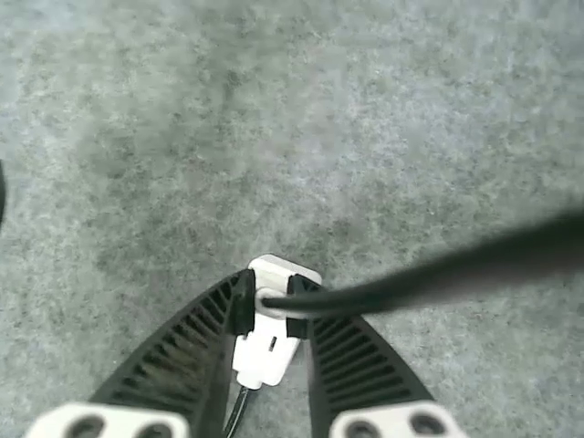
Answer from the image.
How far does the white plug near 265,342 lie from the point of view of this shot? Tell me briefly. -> It's 170 millimeters away.
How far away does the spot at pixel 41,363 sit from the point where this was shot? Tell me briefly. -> About 208 millimeters from the camera.
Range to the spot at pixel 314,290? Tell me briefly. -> About 123 millimeters from the camera.
